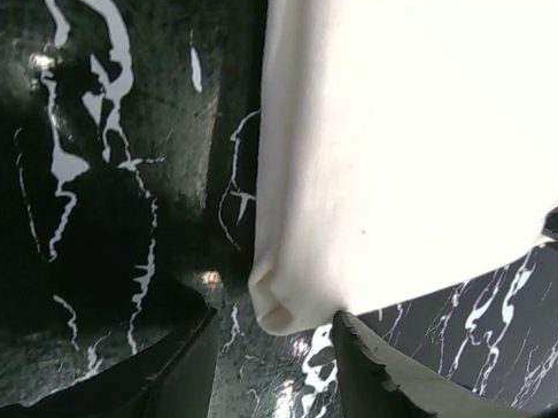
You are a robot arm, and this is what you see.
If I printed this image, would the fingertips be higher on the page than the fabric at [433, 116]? No.
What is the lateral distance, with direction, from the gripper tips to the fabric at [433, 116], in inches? The left-right offset of the fabric at [433, 116] with respect to the end effector is 2.2 inches right.
